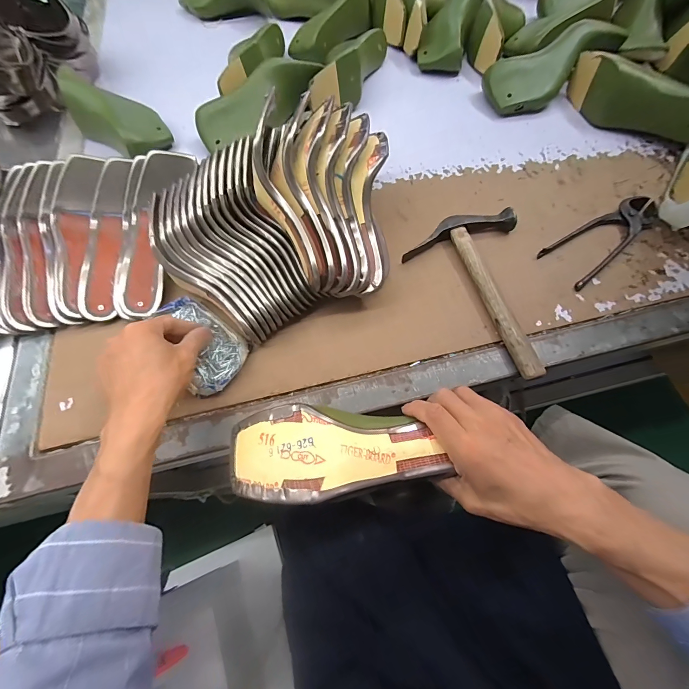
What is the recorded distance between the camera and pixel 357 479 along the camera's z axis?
27.1cm

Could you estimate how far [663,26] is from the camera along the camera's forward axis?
1.867 feet

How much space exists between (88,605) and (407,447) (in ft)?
0.760

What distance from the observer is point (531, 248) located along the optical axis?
44.7 cm

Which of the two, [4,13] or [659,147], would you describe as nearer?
[659,147]

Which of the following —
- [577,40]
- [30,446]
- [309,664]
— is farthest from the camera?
[577,40]

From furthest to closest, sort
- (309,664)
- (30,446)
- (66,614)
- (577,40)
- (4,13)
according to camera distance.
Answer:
(4,13)
(577,40)
(309,664)
(30,446)
(66,614)

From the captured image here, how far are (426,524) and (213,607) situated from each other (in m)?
0.525

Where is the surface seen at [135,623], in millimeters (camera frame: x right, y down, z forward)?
(-138, 185, 247)

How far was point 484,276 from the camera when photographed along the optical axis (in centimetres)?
41.2

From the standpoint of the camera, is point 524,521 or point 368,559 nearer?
point 524,521

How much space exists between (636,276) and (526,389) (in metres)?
0.352

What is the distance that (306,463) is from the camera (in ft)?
0.906

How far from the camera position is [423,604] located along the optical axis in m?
0.408

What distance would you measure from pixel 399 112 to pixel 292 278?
15.98 inches

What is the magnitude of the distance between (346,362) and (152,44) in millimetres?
817

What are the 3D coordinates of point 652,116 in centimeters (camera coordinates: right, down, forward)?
(48.8, -36.2, 50.5)

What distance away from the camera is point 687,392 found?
957 mm

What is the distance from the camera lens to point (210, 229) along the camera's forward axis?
0.412m

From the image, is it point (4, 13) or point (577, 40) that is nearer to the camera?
point (577, 40)

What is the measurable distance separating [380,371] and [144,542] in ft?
0.837

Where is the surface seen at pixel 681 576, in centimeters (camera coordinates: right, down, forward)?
(22.2, 15.2, 22.5)

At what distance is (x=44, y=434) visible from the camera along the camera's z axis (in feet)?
1.310
